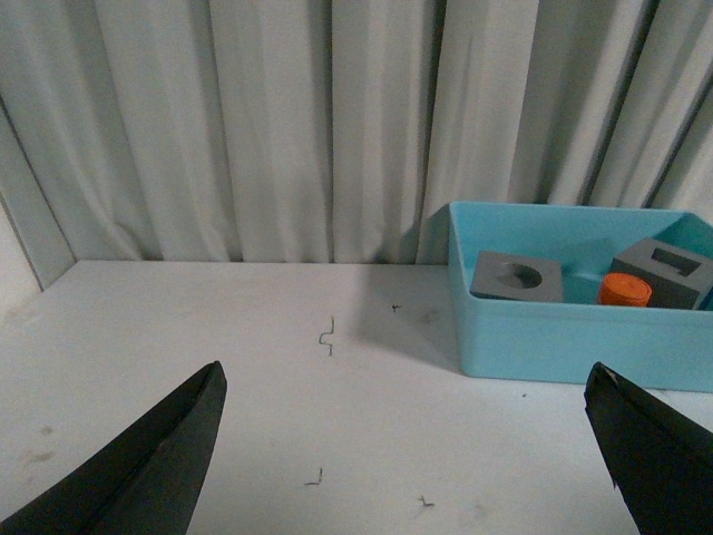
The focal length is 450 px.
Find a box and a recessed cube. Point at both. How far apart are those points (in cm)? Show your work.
Box: pixel (650, 353), depth ≈ 41.9 cm
Recessed cube: pixel (514, 278), depth ≈ 48.5 cm
Offset across the image ≈ 12.9 cm
Depth offset = 48.5 - 41.9 = 6.6 cm
Distance = sqrt(offset across the image^2 + depth offset^2) = sqrt(12.9^2 + 6.6^2) = 14.5 cm
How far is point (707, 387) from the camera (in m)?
0.438
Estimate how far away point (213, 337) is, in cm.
51.9
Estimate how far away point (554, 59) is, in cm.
51.2
